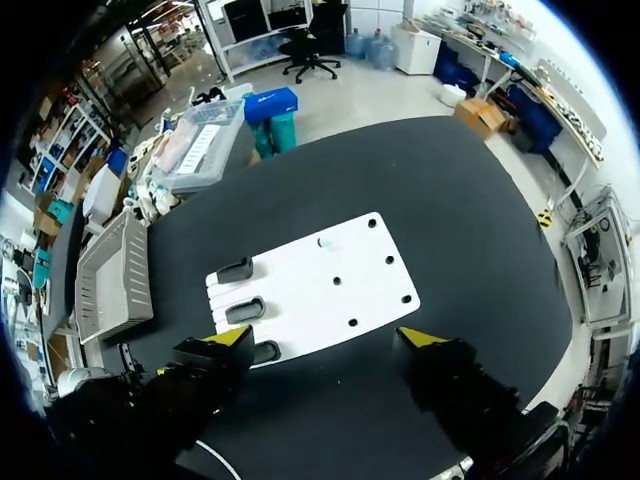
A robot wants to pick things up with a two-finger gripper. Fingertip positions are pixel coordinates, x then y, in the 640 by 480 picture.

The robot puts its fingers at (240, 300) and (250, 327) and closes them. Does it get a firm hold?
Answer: Yes

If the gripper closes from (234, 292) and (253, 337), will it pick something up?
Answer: Yes

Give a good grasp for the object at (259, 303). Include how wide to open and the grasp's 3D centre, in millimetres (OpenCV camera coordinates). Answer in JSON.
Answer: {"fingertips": [[246, 296], [256, 328]], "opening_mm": 49, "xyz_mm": [-104, 86, 278]}

